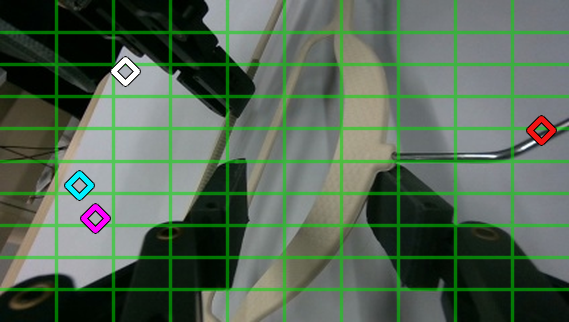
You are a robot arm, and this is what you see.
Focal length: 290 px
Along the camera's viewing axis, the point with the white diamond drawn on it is 41.1 centimetres out.
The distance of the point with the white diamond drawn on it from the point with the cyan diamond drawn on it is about 18.2 centimetres.
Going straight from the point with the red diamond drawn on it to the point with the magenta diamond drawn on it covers 32.0 centimetres.
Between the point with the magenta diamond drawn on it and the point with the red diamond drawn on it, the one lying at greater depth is the point with the magenta diamond drawn on it.
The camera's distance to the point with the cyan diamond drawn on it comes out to 31.4 centimetres.
